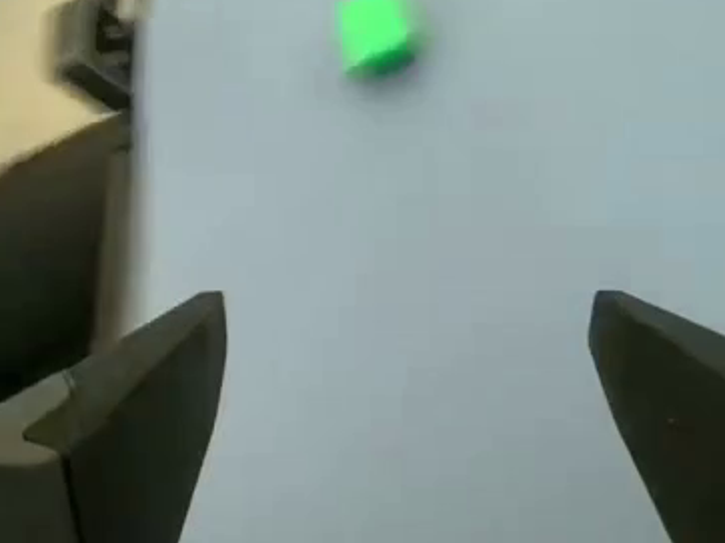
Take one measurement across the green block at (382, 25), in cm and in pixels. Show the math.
Real size ≈ 3.5 cm
Endpoints: (340, 37), (413, 18)
Apparent size = √((413 - 340)² + (37 - 18)²) = 75 px
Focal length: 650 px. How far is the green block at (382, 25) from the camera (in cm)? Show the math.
Depth = focal length · real size / apparent size = 650 · 3.5 / 75 = 30.3 cm
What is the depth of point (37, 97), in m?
1.74
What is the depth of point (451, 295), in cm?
25.6
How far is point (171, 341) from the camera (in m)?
0.08
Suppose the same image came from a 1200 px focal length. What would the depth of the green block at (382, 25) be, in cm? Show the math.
Depth = focal length · real size / apparent size = 1200 · 3.5 / 75 = 56.0 cm
